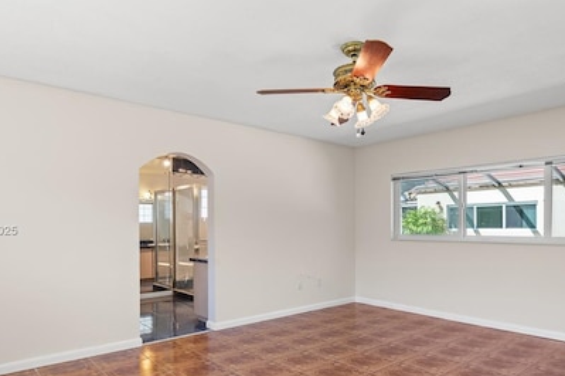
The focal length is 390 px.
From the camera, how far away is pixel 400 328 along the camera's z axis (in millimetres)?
4591

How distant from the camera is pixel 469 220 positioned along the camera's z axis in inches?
202

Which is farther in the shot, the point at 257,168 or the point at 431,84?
the point at 257,168

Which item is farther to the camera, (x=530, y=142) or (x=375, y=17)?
(x=530, y=142)

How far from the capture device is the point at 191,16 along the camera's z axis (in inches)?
101

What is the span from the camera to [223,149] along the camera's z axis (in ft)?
16.1

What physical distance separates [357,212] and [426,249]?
1392 mm

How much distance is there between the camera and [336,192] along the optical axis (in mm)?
6228

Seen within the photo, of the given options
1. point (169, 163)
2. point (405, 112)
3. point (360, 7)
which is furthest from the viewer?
point (169, 163)

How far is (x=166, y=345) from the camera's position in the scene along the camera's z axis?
4.01 meters

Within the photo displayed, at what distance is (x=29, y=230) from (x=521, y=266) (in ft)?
17.3

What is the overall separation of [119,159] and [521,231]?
185 inches

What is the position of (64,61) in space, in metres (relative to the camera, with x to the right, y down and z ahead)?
(-1.72, -0.97, 3.22)

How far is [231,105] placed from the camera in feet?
14.3

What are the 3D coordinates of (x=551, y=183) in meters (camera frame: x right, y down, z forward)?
(3.10, -0.03, 4.42)

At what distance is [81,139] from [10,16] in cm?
145

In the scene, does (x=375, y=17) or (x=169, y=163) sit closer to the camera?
(x=375, y=17)

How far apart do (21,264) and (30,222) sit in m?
0.38

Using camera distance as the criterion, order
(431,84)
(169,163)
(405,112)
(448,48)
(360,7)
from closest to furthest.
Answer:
(360,7)
(448,48)
(431,84)
(405,112)
(169,163)

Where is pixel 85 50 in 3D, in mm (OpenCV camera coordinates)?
(-1460, -997, 3032)

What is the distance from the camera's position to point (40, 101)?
12.0 feet

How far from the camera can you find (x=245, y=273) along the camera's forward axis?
4.96m

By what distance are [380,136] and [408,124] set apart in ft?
2.48
